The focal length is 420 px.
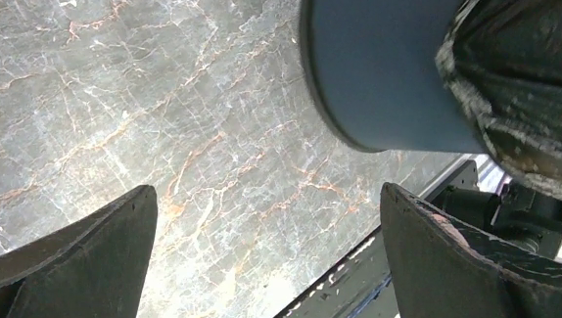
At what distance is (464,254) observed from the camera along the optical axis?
8.6cm

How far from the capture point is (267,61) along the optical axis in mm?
354

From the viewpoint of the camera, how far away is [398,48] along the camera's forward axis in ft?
1.075

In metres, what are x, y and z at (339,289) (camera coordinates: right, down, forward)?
(0.059, 0.133, 0.440)

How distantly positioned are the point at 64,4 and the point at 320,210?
27.7cm

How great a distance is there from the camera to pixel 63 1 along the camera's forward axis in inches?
9.56

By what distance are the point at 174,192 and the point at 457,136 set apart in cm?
22.5

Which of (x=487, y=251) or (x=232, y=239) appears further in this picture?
(x=232, y=239)

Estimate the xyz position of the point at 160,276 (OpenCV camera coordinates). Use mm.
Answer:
(-86, 83, 300)

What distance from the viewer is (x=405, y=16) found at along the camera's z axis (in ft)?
1.041

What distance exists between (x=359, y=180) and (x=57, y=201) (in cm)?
29.6

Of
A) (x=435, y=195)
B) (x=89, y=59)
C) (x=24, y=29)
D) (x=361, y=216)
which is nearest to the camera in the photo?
(x=24, y=29)

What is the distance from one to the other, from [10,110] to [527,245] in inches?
19.40

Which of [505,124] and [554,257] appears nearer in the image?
[505,124]

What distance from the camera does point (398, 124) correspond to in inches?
14.50

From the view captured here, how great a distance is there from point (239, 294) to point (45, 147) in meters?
0.190

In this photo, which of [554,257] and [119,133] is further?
[554,257]

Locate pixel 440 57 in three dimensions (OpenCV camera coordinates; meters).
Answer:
(0.109, -0.070, 0.290)

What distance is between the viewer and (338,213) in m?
0.431

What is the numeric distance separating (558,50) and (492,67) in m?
0.037

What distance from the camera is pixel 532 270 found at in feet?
0.252

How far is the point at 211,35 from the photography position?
0.315 meters

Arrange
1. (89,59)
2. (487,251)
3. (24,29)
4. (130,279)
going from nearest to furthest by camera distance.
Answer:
(487,251) → (130,279) → (24,29) → (89,59)
